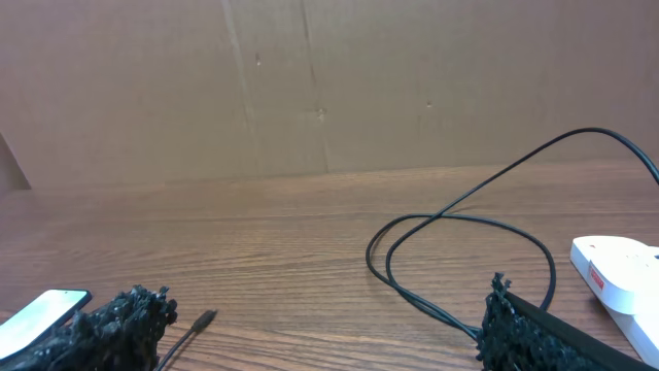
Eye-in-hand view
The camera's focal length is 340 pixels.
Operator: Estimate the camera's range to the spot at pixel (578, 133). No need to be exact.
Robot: 21 in.
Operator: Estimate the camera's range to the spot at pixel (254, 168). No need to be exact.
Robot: 28 in.
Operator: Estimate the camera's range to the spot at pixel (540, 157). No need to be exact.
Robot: 22 in.
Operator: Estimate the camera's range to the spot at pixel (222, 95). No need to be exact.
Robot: 26 in.
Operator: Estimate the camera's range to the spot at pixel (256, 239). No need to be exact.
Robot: 19 in.
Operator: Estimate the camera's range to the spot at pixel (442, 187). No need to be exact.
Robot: 21 in.
